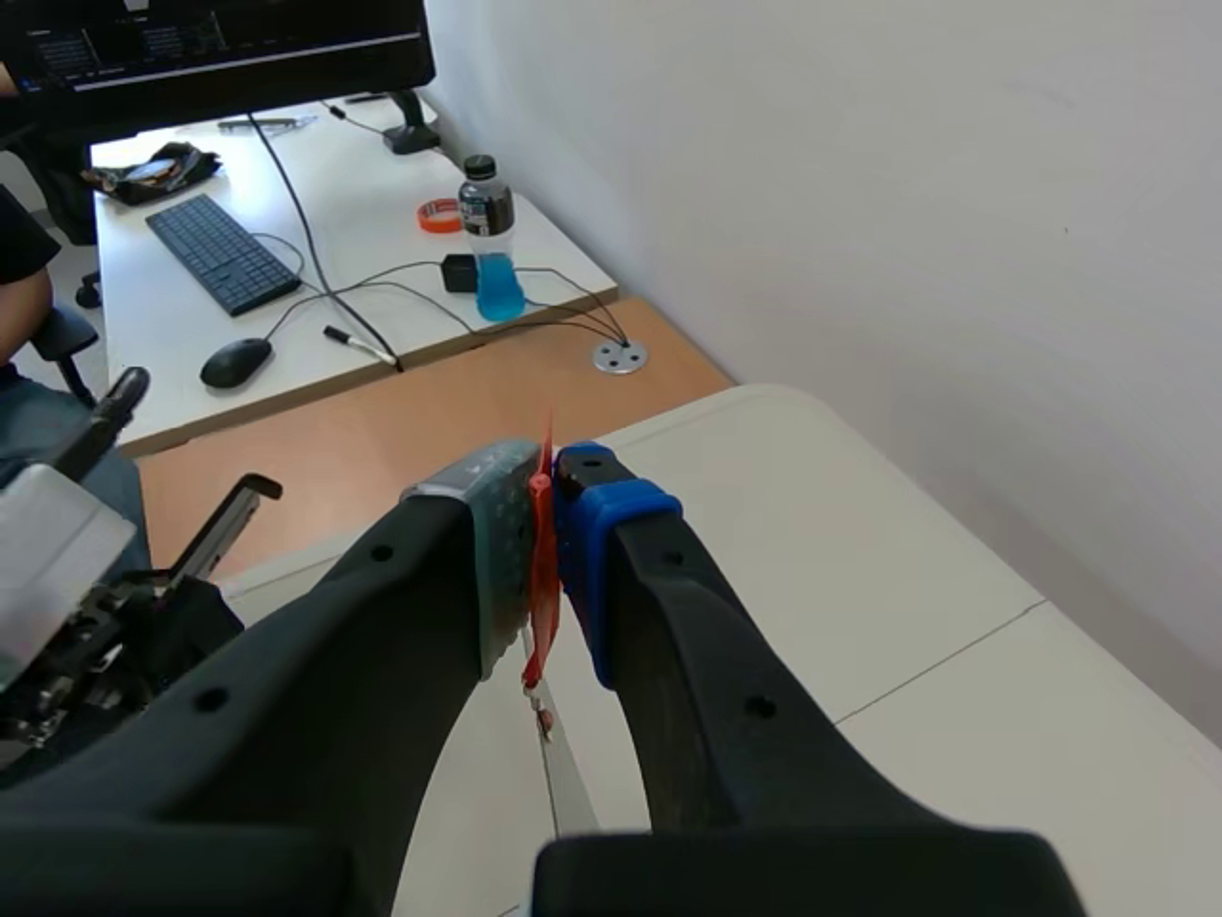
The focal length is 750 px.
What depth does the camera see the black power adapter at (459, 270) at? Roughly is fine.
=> 42 in
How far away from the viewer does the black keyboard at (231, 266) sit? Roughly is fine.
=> 45 in
